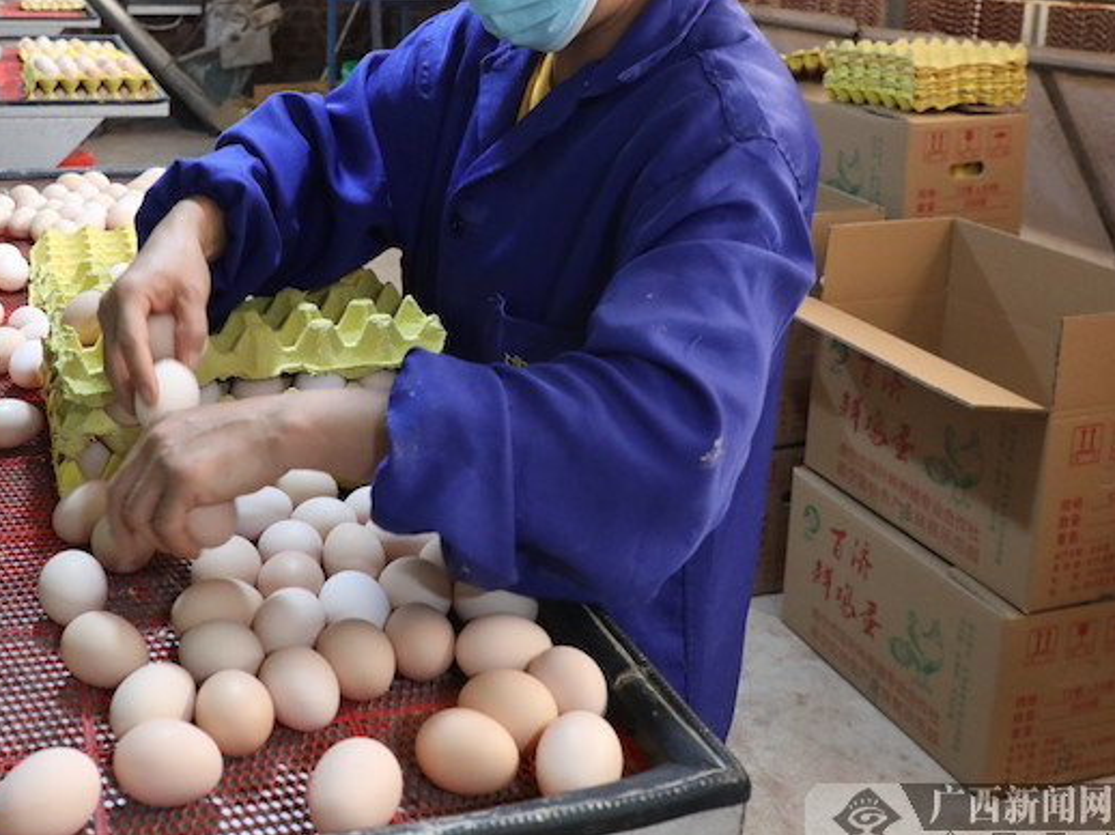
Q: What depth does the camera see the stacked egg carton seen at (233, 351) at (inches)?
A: Around 47.5 in
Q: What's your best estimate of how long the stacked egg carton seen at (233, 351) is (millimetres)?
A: Around 305 mm
